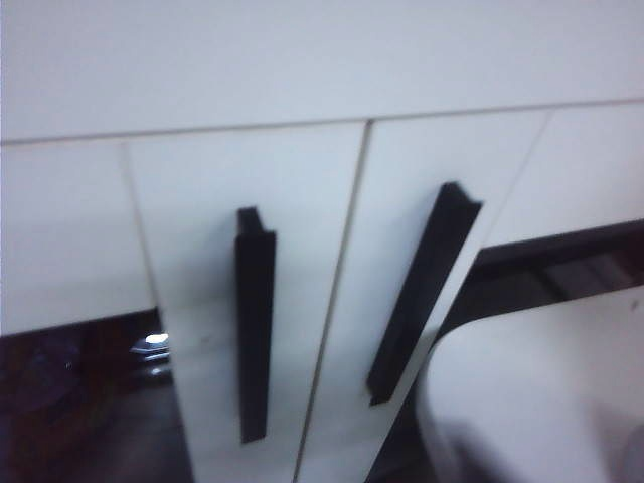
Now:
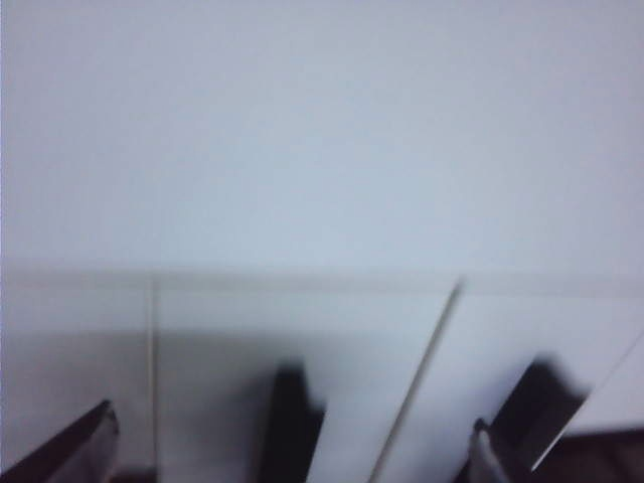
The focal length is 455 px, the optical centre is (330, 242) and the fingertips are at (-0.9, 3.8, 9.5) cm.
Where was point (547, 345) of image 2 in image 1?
[451, 175]
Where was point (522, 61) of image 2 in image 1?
out of view
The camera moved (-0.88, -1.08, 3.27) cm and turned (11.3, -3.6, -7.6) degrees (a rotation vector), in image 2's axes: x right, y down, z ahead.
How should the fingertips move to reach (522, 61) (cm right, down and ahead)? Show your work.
In image 1: out of view, so can't triangulate
Depth ≈ 7.7 cm
Right of the camera = (x − centre x) × depth ÷ focal length = (522 − 330) × 7.7 ÷ 455 = 3.2 cm
Down from the camera = (y − centre y) × depth ÷ focal length = (61 − 242) × 7.7 ÷ 455 = -3.1 cm
From the fingertips = (right, down, depth) − fingertips = (3.2, -3.1, 7.7) − (-0.9, 3.8, 9.5) = (4.1, -6.9, -1.8) cm
Between the fingers? no
